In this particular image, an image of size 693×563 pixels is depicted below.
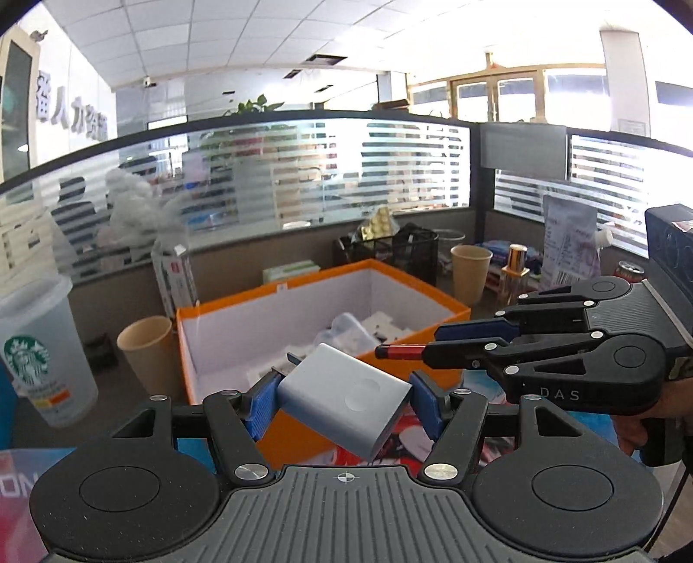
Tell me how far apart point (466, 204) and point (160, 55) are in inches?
159.89

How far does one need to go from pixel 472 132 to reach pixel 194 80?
16.132ft

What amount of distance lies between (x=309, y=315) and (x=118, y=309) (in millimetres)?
345

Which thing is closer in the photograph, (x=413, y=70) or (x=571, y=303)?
(x=571, y=303)

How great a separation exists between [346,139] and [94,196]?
46.1 cm

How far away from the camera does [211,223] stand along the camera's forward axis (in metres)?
0.50

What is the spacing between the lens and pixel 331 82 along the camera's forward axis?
4.67 m

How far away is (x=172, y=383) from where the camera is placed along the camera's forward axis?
0.35 meters

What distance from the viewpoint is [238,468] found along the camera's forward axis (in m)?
0.06

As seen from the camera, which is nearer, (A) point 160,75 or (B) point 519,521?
(B) point 519,521

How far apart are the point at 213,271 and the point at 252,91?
512.1 cm

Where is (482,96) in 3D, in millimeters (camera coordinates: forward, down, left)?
(3699, -2920, -1947)

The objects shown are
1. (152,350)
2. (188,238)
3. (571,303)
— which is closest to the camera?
(571,303)

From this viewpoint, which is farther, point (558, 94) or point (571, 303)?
point (558, 94)

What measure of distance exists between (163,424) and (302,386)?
0.219 ft

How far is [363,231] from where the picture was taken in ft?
2.01

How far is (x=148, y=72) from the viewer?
288.1cm

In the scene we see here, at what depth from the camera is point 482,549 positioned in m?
0.04

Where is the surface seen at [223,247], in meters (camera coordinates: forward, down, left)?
(0.520, -0.088, 0.213)

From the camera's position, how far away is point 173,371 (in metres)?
0.35

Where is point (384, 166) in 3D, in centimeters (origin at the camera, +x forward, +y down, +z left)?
(60.6, -26.5, -7.3)

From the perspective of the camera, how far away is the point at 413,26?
2718mm

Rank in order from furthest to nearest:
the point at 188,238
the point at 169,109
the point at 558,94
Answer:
the point at 169,109 → the point at 558,94 → the point at 188,238
